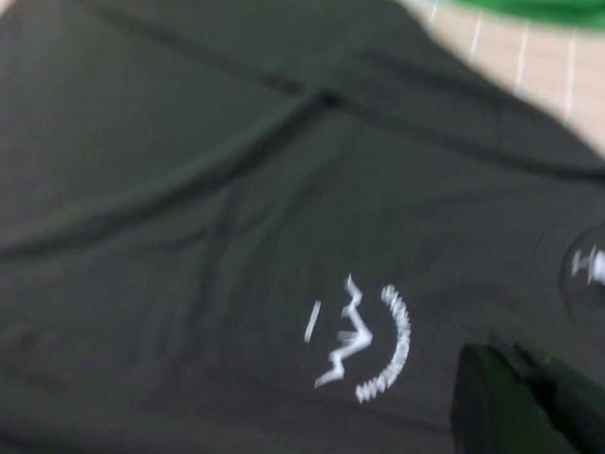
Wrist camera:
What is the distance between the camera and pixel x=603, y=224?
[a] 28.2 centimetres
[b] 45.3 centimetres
b
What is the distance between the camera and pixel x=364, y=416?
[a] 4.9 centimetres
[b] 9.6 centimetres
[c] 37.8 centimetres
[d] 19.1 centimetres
c
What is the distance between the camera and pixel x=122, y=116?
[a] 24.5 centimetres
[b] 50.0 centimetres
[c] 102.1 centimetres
b
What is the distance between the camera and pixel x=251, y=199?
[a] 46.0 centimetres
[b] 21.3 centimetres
a
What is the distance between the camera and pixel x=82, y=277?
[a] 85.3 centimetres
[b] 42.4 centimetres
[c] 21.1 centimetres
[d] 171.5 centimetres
b
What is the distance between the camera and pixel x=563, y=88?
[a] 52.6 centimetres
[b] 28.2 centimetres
a
